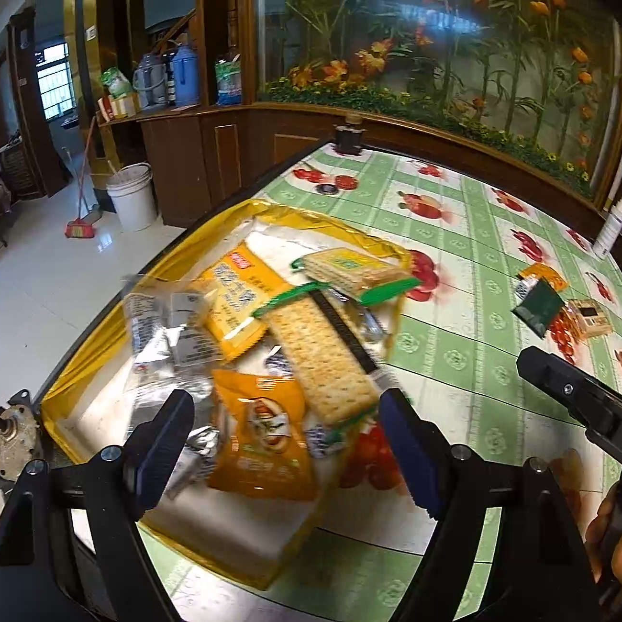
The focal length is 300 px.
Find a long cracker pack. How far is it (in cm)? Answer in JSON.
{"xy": [319, 359], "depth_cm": 16.4}
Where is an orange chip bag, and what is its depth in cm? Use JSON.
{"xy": [264, 431], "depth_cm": 16.1}
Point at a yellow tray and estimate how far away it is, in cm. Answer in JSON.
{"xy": [94, 356], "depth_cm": 18.5}
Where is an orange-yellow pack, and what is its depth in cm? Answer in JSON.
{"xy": [236, 292], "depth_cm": 22.8}
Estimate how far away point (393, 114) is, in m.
1.000
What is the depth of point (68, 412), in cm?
16.7
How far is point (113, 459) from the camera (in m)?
0.067
